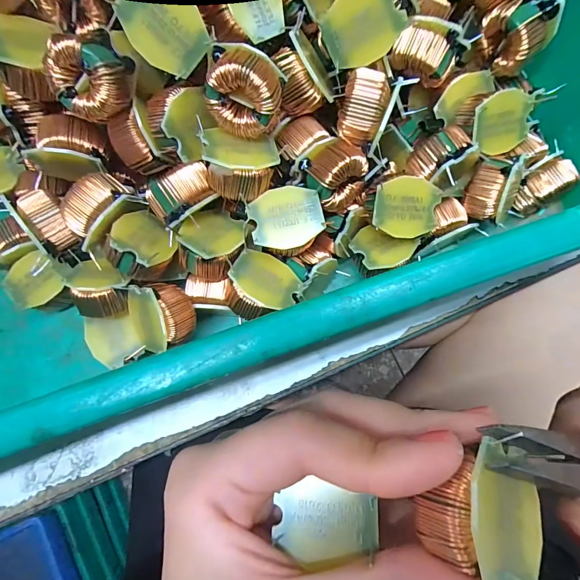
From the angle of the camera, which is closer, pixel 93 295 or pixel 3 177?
pixel 93 295

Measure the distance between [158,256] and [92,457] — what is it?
11.3 centimetres

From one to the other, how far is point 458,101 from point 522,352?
8.43 inches

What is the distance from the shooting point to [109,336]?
6.69 inches

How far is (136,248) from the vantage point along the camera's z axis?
147 millimetres

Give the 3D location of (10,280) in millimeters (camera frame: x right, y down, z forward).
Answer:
(-136, -5, 175)

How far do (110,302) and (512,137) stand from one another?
0.196m

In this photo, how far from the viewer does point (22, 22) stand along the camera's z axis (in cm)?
14.5

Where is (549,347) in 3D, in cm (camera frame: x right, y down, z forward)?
(20.6, 4.6, 28.6)

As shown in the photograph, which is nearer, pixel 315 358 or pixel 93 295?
pixel 93 295

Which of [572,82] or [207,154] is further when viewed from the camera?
[572,82]

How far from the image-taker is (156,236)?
0.158 metres

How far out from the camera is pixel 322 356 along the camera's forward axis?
19.0cm

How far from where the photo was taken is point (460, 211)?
16.9cm

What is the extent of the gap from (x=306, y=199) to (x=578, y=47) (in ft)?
0.449

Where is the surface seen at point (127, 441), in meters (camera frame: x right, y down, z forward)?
(-0.083, 0.077, 0.183)

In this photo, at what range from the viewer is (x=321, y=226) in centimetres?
15.0

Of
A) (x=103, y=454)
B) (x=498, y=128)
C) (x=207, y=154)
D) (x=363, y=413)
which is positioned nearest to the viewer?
(x=363, y=413)

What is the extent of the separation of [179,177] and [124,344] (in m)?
0.082

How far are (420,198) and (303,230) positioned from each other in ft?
0.175

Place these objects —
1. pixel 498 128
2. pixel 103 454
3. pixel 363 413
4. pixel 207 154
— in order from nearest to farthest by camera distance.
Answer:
1. pixel 363 413
2. pixel 207 154
3. pixel 498 128
4. pixel 103 454

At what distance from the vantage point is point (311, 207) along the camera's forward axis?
150 mm

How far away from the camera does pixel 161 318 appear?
0.152m
